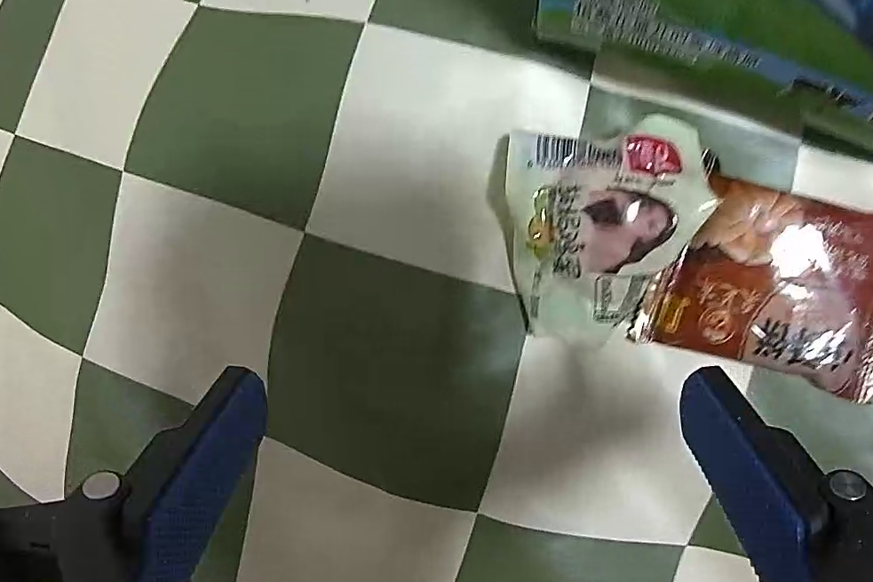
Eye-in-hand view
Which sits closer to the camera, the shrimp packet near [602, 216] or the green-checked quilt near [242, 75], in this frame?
Looks like the shrimp packet.
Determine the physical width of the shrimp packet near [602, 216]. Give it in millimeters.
roughly 58 mm
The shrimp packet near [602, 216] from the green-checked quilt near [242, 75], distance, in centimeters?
It's about 14 cm.
